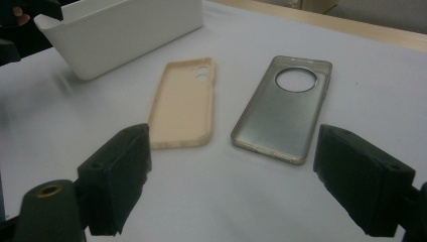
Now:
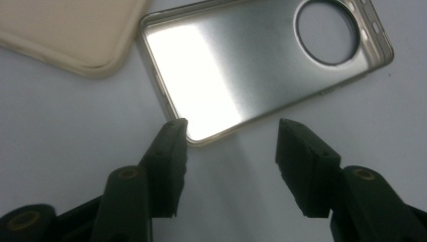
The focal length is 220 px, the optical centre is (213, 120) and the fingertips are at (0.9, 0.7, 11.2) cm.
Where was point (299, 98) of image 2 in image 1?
[314, 113]
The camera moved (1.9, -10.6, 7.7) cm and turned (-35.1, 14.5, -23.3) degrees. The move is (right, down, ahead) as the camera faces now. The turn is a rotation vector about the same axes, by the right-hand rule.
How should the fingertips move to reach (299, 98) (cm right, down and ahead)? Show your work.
In image 1: (314, 113)
Lens distortion: small
Without the rotation = (314, 113) rotated by (35.1, -14.5, 23.3) degrees = (287, 4)
Shift in y = 4 - 98 = -94 px
Pixels from centre = 4 - 120 = -116 px
Depth = (focal length * move down - pixels from centre * move ahead) / shift = (220 * (-10.6) - (-116) * 7.7) / (-94) = (-2332 - (-893.2)) / (-94) = -1438.8 / (-94) = 15.3 cm
Right of the camera = (x - centre x) * depth / focal length = (299 - 213) * 15.3 / 220 = 6.0 cm
Down from the camera = (y - centre y) * depth / focal length = (98 - 120) * 15.3 / 220 = -1.5 cm
From the fingertips = (right, down, depth) - fingertips = (6.0, -1.5, 15.3) - (0.9, 0.7, 11.2) = (5.1, -2.2, 4.1) cm
Between the fingers? no
